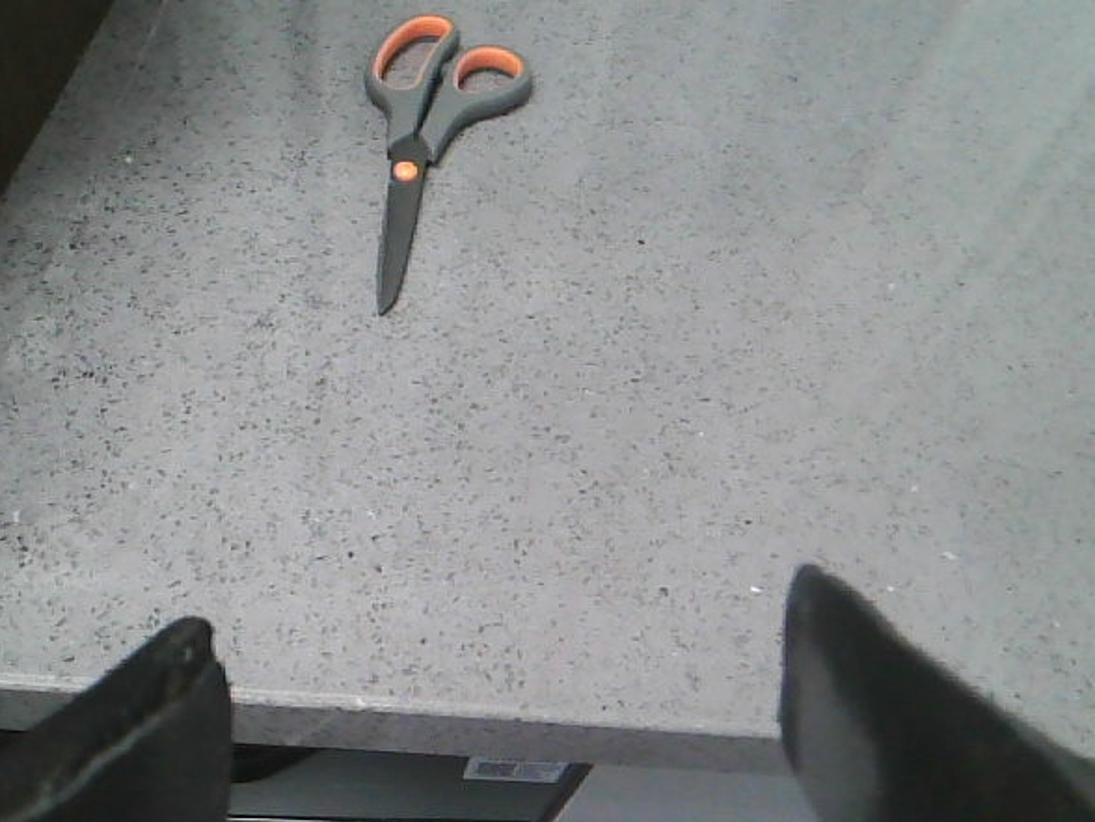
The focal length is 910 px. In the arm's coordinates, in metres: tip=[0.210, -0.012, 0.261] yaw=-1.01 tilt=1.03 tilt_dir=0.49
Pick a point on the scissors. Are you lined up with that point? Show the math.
Scissors: at (427, 116)
Spot straight below the gripper: below the image
Error right in the image ~ -0.019 m
Error up in the image ~ 0.333 m
Image right, in the arm's axes = (cos(yaw), sin(yaw)) = (cos(-1.01), sin(-1.01)) = (0.532, -0.847)
Image up, in the arm's axes = (-sin(yaw), cos(yaw)) = (0.847, 0.532)
Move = error right * image right + error up * image up = -0.019 * (0.532, -0.847) + 0.333 * (0.847, 0.532) = (0.272, 0.193) m
Goal = tip + move = (0.210, -0.012) + (0.272, 0.193) = (0.482, 0.181) m
Distance to move = sqrt(0.272**2 + 0.193**2) = 0.334 m
Lined up (within 0.02 m)? 0.334 >= 0.02, so no
